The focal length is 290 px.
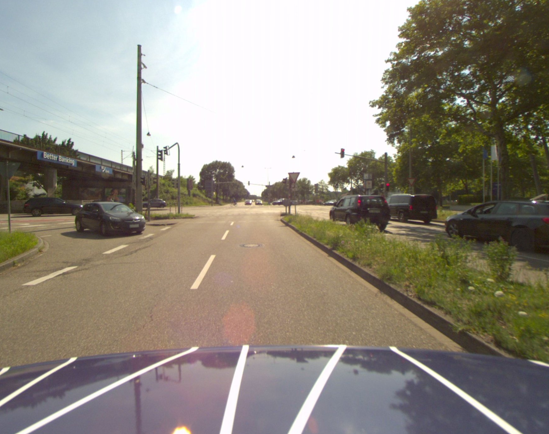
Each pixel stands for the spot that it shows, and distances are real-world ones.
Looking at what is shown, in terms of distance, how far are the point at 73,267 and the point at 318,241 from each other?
6.94 meters

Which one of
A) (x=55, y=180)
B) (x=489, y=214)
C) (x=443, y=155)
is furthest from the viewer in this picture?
(x=443, y=155)

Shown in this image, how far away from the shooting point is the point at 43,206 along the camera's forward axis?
2205cm

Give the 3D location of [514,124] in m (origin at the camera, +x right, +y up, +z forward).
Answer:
(16.06, 6.32, 21.06)

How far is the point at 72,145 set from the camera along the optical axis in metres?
57.8

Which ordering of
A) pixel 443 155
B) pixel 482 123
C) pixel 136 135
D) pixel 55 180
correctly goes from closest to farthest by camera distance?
pixel 136 135 → pixel 482 123 → pixel 55 180 → pixel 443 155

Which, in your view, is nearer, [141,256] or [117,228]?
[141,256]

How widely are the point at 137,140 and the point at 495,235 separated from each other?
820 inches

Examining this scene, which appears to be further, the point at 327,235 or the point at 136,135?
the point at 136,135

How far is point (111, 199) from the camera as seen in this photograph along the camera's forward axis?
44.2 m

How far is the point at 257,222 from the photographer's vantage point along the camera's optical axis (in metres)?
19.3

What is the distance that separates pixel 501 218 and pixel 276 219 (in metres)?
14.2

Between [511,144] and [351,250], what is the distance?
20.8m

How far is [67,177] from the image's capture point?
45.4 meters

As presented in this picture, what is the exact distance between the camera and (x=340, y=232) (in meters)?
10.8

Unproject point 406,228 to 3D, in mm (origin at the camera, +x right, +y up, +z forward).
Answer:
(6847, -576, 16209)

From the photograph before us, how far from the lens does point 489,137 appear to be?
20753mm

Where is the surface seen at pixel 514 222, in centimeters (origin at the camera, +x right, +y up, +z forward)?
(696, -14, 930)

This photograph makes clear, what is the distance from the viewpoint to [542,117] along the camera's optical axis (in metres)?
19.8

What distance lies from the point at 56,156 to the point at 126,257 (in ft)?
97.3

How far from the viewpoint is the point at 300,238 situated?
11.4 metres

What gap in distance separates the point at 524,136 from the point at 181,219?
79.3ft

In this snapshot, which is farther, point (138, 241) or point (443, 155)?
point (443, 155)
